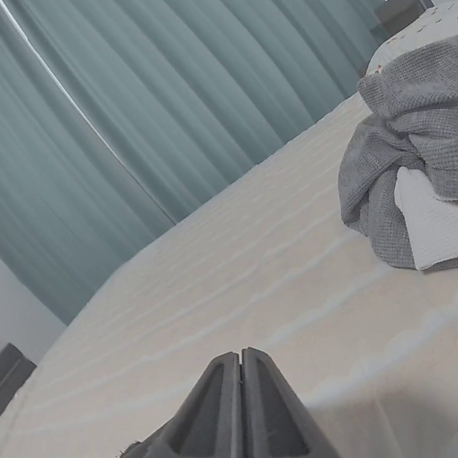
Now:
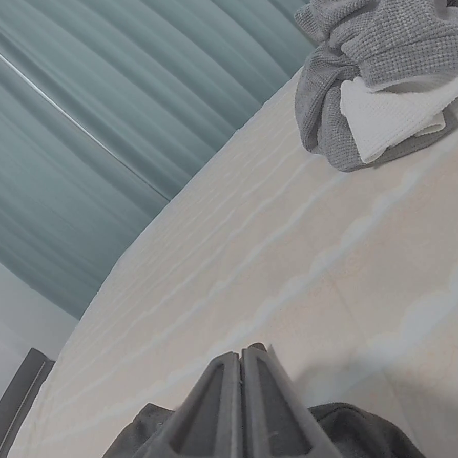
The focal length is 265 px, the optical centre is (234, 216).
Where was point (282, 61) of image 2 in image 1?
[309, 103]
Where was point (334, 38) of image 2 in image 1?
[402, 123]
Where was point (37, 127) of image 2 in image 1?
[54, 125]
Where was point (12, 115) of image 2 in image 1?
[32, 108]
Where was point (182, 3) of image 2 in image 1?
[219, 29]
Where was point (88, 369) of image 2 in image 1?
[73, 394]
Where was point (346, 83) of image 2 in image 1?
[403, 171]
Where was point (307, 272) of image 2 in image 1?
[345, 376]
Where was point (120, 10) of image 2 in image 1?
[158, 25]
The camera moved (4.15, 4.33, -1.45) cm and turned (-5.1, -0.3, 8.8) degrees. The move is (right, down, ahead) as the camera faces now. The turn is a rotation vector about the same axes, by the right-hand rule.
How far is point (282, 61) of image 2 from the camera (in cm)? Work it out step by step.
In image 1: (309, 103)
Lens distortion: too large to triangulate
Depth ≈ 121.3 cm
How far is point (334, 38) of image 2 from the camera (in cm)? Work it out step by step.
In image 1: (402, 123)
Lens distortion: too large to triangulate
Depth ≈ 20.5 cm
